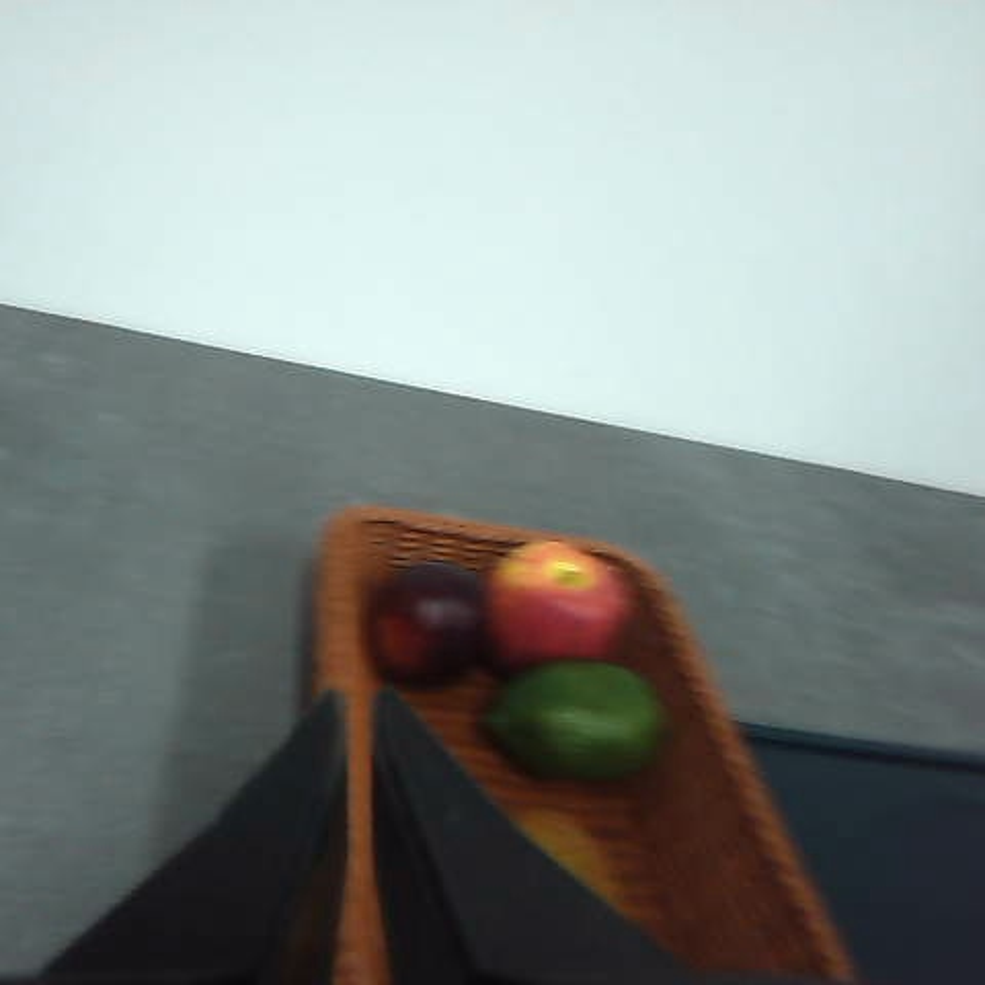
(1) Which way is the wicker basket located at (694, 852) from the fingertips, left or right, and how far? Tell me briefly.
Solution: 14.3 centimetres right.
(2) How far should the fingers shift up or down, in the wrist frame, to be in line with the wicker basket? Tell me briefly.
Solution: The wicker basket is 21.6 centimetres down.
(3) What left-right and up-down translation of the end effector aligns it with the green fruit, leaving depth alone? Tell me briefly.
Solution: Shift it 10.0 centimetres right and 17.3 centimetres down.
(4) how far do I still have to push forward to be even with the wicker basket
Tell me briefly.
Solution: 22.0 centimetres in the pointing direction.
(5) how far do I still have to push forward to be even with the green fruit
Tell me briefly.
Solution: Estimated 25.6 centimetres.
